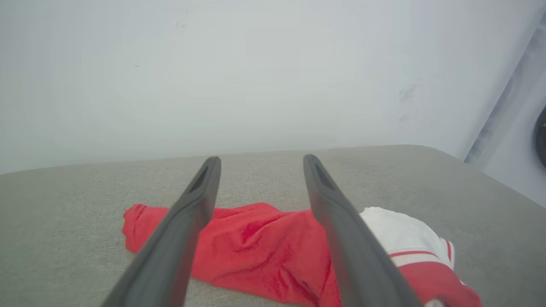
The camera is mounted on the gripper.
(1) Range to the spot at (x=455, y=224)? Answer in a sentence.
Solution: Measured from the camera, the spot at (x=455, y=224) is 311 millimeters away.
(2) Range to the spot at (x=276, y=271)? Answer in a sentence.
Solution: Measured from the camera, the spot at (x=276, y=271) is 209 millimeters away.
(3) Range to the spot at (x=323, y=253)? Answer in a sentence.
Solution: Measured from the camera, the spot at (x=323, y=253) is 199 millimeters away.
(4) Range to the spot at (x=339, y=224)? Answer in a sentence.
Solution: Measured from the camera, the spot at (x=339, y=224) is 70 millimeters away.
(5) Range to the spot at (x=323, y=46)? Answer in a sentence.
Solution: Measured from the camera, the spot at (x=323, y=46) is 577 millimeters away.
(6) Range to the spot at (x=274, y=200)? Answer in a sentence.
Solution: Measured from the camera, the spot at (x=274, y=200) is 323 millimeters away.
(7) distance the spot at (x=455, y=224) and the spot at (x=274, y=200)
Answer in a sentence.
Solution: The estimated distance from the spot at (x=274, y=200) to the spot at (x=455, y=224) is 283 millimeters.
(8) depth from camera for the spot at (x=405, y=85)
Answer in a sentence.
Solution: Seen from the camera, the spot at (x=405, y=85) lies at a depth of 703 millimeters.
